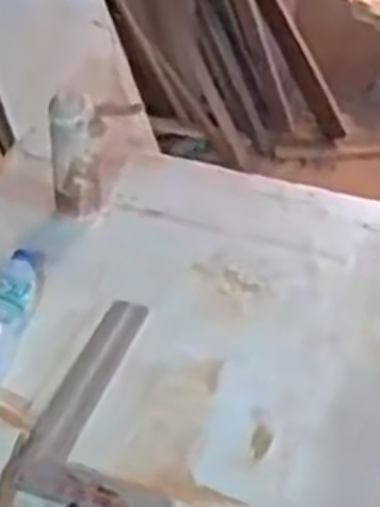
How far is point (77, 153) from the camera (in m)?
1.307
